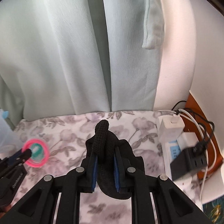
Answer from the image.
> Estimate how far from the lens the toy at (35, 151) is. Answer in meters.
I'd say 0.163m.
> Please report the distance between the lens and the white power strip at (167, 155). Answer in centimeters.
Roughly 18.1cm from the viewpoint.
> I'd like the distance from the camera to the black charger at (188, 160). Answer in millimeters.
Roughly 105mm.
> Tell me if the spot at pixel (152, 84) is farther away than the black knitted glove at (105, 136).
Yes
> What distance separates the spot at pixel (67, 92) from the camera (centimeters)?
The spot at pixel (67, 92) sits about 27.7cm away.
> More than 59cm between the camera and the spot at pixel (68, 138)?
No
